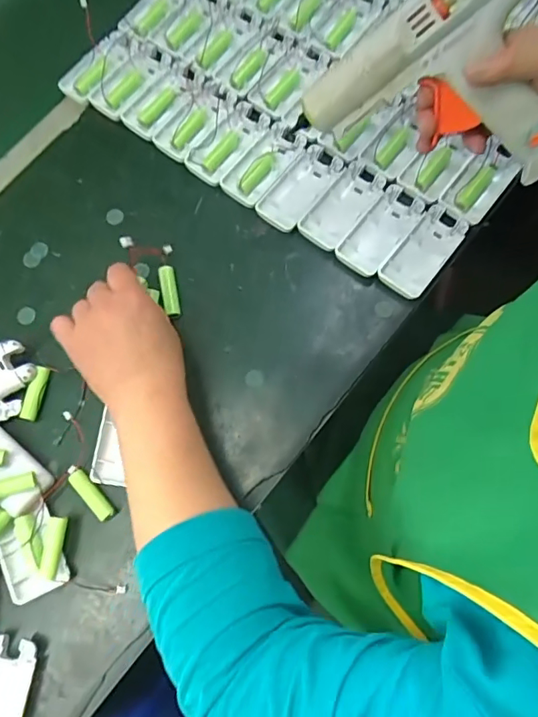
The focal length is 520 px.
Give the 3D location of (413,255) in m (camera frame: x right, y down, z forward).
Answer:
(0.140, -0.100, 0.502)

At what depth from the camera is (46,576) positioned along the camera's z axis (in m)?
0.427

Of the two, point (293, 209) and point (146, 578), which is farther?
point (293, 209)

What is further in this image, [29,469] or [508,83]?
[29,469]

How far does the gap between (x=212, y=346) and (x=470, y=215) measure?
27.8 centimetres

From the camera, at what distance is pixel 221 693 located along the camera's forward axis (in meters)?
0.296

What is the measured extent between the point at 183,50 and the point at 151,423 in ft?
1.559

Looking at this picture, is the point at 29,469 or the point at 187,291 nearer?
the point at 29,469

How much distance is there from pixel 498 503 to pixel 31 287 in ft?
1.550

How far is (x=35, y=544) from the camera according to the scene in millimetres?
446

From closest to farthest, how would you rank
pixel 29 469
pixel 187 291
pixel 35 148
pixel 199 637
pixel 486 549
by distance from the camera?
1. pixel 486 549
2. pixel 199 637
3. pixel 29 469
4. pixel 187 291
5. pixel 35 148

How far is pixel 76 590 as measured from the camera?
440 mm

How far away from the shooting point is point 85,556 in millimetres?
455

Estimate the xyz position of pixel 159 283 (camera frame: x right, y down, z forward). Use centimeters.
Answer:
(-10.6, -7.2, 50.3)

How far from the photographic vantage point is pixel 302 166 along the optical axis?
1.770 ft

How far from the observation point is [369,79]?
15.78 inches

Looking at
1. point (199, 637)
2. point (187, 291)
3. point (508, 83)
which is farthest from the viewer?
point (187, 291)

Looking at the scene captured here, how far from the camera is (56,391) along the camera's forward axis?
1.610ft

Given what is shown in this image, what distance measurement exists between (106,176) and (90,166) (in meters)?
0.026

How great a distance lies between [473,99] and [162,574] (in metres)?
0.398

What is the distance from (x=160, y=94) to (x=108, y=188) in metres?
0.131

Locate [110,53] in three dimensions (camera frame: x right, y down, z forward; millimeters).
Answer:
(-190, -366, 623)

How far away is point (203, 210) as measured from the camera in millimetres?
535
